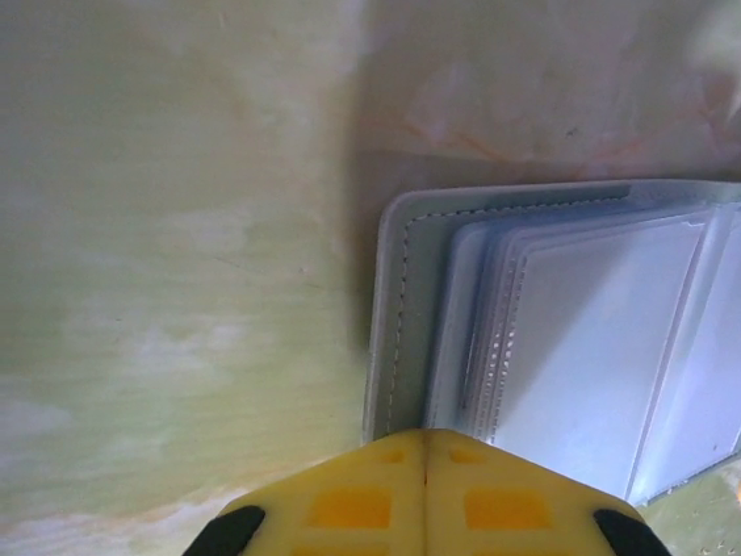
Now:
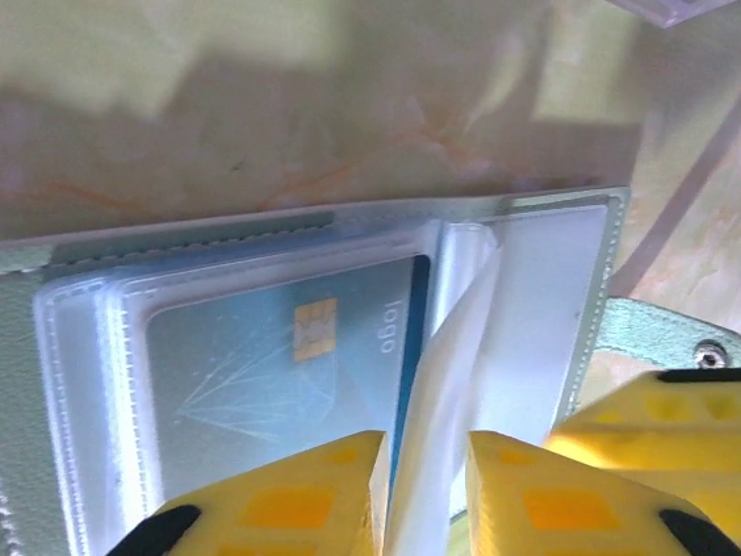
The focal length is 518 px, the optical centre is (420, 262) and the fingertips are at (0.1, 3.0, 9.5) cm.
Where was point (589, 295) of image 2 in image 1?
out of view
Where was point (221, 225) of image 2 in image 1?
[561, 190]
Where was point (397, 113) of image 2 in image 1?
[685, 92]
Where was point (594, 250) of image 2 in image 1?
out of view
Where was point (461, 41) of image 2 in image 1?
out of view
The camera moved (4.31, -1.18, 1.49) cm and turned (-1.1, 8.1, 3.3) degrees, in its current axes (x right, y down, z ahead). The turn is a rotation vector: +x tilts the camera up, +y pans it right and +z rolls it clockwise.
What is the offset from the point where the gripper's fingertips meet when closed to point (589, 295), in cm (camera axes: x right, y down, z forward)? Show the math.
Same point in image 1: out of view, so can't triangulate
Depth ≈ 15.8 cm
Right of the camera = (x - centre x) · depth / focal length = (589 - 420) · 15.8 / 518 = 5.2 cm
Down from the camera = (y - centre y) · depth / focal length = (295 - 262) · 15.8 / 518 = 1.0 cm
From the fingertips = (right, down, depth) - fingertips = (5.2, 1.0, 15.8) - (0.1, 3.0, 9.5) = (5.1, -2.0, 6.3) cm
Between the fingers? no
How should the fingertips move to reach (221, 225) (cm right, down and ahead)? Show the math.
Same point in image 1: (561, 190)
Lens distortion: small
With the camera's turn undone = (561, 190) rotated by (1.1, -8.1, -3.3) degrees = (481, 176)
Parallax in x = 481 - 221 = 260 px
Pixels from centre = 481 - 420 = 61 px
Depth = (focal length · move right - pixels from centre · move ahead) / parallax = (518 · 4.31 - 61 · 1.49) / 260 = (2232.58 - 90.89) / 260 = 2141.69 / 260 = 8.2 cm
Right of the camera = (x - centre x) · depth / focal length = (221 - 420) · 8.2 / 518 = -3.2 cm
Down from the camera = (y - centre y) · depth / focal length = (225 - 262) · 8.2 / 518 = -0.6 cm
From the fingertips = (right, down, depth) - fingertips = (-3.2, -0.6, 8.2) - (0.1, 3.0, 9.5) = (-3.3, -3.6, -1.3) cm
Between the fingers? no
